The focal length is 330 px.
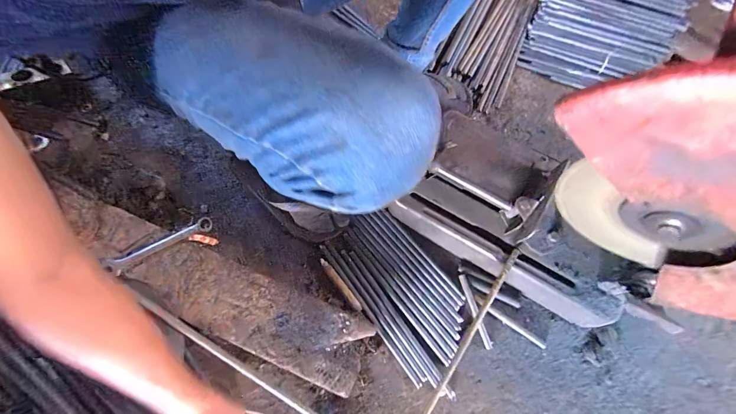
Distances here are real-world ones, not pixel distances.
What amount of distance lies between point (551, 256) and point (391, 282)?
301mm

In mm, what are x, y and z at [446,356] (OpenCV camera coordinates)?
(142, 271, 596)

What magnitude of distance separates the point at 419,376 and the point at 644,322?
0.435 m

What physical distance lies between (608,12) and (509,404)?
102.4cm

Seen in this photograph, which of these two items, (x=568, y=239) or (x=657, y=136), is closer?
(x=657, y=136)

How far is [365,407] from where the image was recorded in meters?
0.575

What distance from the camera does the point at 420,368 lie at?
23.29 inches

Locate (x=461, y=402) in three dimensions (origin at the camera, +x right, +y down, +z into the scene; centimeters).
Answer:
(16.6, 34.6, 58.2)

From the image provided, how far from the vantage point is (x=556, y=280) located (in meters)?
0.593

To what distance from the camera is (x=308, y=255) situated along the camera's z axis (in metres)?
0.658

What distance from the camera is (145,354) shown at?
1.209 ft

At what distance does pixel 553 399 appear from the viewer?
0.585m

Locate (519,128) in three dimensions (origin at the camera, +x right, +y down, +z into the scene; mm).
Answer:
(365, -190, 792)

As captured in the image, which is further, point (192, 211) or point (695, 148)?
point (192, 211)

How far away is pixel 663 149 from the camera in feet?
0.900

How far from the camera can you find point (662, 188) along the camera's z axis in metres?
0.297

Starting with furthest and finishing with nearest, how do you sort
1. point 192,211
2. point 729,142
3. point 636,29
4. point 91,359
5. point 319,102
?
point 636,29
point 192,211
point 91,359
point 729,142
point 319,102

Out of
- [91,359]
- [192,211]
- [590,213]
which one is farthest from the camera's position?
[192,211]

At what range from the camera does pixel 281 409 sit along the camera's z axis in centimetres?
56.3

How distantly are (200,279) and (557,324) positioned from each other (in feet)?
2.184

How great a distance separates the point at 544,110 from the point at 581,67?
0.177 meters

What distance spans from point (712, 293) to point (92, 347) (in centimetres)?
67.0
